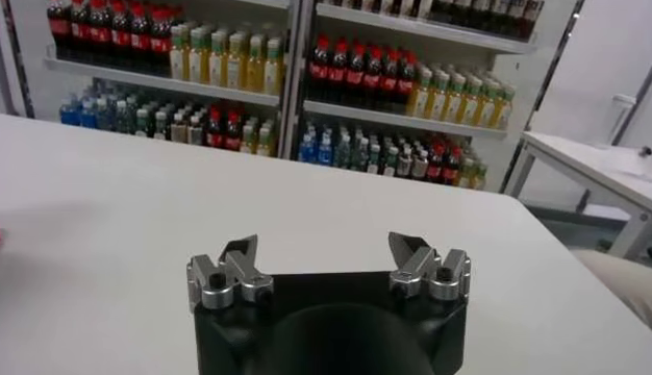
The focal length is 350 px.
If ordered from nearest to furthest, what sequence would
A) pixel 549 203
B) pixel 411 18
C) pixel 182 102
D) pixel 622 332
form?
1. pixel 622 332
2. pixel 411 18
3. pixel 182 102
4. pixel 549 203

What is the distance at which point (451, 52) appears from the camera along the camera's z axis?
64.73 inches

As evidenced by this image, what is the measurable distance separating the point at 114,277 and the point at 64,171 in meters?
0.25

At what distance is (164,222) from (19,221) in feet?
0.49

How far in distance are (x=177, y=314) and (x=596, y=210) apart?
2.94 meters

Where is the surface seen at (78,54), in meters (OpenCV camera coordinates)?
(-0.952, -0.511, 1.338)

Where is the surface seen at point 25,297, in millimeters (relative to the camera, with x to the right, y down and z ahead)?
(-268, 98, 310)

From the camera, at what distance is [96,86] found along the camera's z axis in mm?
1651

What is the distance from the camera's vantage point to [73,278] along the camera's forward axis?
0.34 metres

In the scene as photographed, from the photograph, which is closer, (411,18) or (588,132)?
(411,18)

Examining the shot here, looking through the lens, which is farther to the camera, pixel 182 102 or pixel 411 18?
pixel 182 102

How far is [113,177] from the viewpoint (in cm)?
50.7

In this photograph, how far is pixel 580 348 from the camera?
1.175 feet

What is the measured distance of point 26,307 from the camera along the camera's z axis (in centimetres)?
30.1

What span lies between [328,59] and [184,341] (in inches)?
49.25

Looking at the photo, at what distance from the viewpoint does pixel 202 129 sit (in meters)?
1.44

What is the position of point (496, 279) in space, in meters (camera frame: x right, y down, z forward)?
(0.220, 0.119, 0.438)

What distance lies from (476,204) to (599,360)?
314mm

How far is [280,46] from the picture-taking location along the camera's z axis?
1.36 m

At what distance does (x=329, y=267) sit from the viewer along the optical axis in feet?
1.35

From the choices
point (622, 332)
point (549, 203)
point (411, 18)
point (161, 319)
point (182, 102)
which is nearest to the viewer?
point (161, 319)

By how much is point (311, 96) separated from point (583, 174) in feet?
3.19

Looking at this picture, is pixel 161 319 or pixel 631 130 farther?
pixel 631 130
